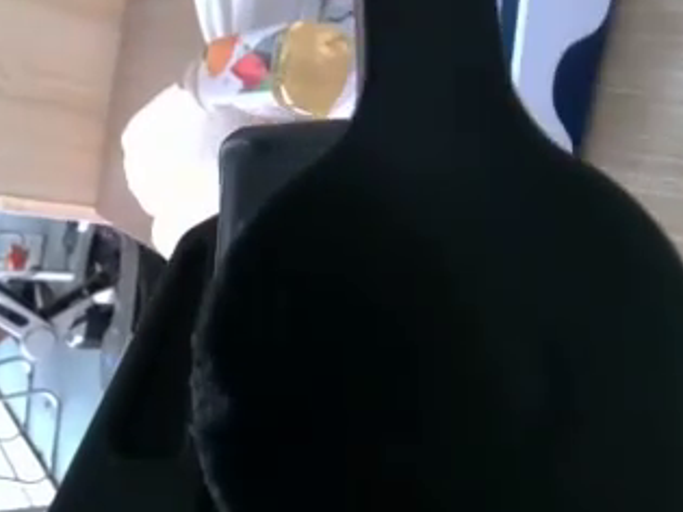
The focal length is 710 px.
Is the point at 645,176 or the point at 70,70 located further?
the point at 70,70

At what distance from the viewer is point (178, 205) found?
0.542m

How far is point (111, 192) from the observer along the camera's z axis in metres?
0.871

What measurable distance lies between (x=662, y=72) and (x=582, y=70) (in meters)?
0.034

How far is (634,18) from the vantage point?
0.350m

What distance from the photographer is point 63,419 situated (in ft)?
10.060

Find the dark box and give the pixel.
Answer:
(452, 367)

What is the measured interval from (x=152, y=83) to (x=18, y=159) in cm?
20.3

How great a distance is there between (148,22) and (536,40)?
0.611 meters

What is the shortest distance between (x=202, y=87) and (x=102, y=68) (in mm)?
380

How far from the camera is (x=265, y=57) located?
1.599 ft

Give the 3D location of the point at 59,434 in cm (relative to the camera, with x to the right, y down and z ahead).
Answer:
(-127.7, 81.1, 307.7)

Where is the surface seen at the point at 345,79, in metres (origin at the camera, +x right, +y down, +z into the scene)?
(0.002, -0.121, 0.492)

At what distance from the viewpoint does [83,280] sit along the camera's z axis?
7.444 ft

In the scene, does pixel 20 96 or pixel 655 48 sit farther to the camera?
pixel 20 96

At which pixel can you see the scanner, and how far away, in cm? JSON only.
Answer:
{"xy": [556, 9], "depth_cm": 32.8}

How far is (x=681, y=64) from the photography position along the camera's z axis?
0.331m

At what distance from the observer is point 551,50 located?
0.331m
